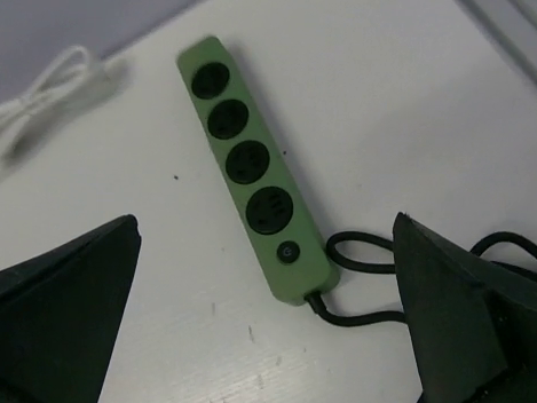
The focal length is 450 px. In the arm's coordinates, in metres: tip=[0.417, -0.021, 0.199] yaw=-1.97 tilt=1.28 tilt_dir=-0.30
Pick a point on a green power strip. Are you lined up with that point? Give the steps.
Green power strip: at (282, 230)
Where the gripper would land if lowered straight down: (366, 296)
Gap right in the image ≈ -0.051 m
Gap up in the image ≈ 0.045 m
Image right, in the arm's axes = (cos(yaw), sin(yaw)) = (cos(-1.97), sin(-1.97)) = (-0.389, -0.921)
Image up, in the arm's axes = (-sin(yaw), cos(yaw)) = (0.921, -0.389)
Move = gap right × image right + gap up × image up = -0.051 × (-0.389, -0.921) + 0.045 × (0.921, -0.389) = (0.061, 0.029) m
Goal = tip + move = (0.417, -0.021) + (0.061, 0.029) = (0.478, 0.008) m
Length of the move = √(0.061² + 0.029²) = 0.068 m
Lined up (within 0.02 m)? 0.068 ≥ 0.02, so no
